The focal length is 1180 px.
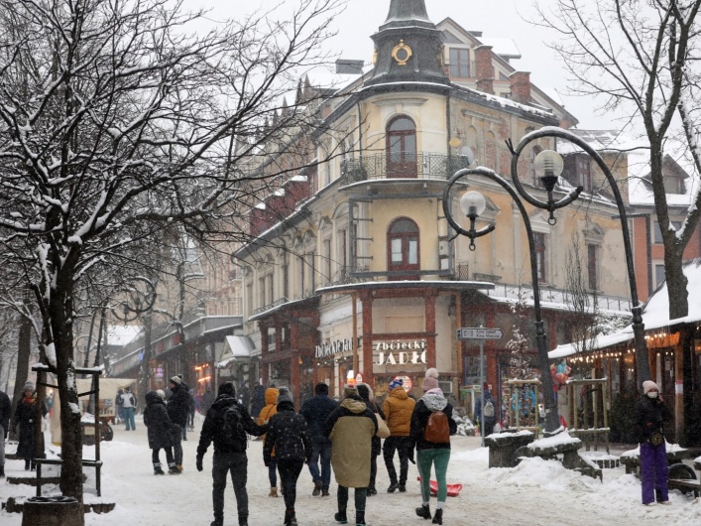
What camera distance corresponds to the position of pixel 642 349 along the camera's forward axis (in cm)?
1774

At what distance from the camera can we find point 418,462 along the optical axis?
14.5 m

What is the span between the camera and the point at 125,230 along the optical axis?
58.5 ft

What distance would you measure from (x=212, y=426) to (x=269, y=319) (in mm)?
41735

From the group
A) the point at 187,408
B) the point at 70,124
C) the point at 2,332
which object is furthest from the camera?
the point at 2,332

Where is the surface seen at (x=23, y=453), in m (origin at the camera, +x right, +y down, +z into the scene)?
(-5.95, 3.45, 21.36)

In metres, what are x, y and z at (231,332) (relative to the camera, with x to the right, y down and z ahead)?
(-6.51, 3.82, 64.34)

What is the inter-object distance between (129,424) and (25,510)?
36712 millimetres

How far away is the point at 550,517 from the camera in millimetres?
14451

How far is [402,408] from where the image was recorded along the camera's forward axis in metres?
17.2

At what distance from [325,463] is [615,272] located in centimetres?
3610

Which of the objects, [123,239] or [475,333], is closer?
[123,239]

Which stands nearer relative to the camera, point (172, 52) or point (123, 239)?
point (172, 52)

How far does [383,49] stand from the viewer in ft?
146

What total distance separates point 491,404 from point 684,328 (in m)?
11.2

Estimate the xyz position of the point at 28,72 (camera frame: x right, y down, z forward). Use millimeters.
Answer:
(-3892, -2293, 14190)

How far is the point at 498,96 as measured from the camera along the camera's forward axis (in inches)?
1869

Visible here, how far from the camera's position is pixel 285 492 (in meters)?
13.9

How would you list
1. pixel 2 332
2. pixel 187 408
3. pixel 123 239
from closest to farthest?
pixel 123 239
pixel 187 408
pixel 2 332

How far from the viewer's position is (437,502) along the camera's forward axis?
13.8m

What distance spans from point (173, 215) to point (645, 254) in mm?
46362

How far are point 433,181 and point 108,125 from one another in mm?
29892
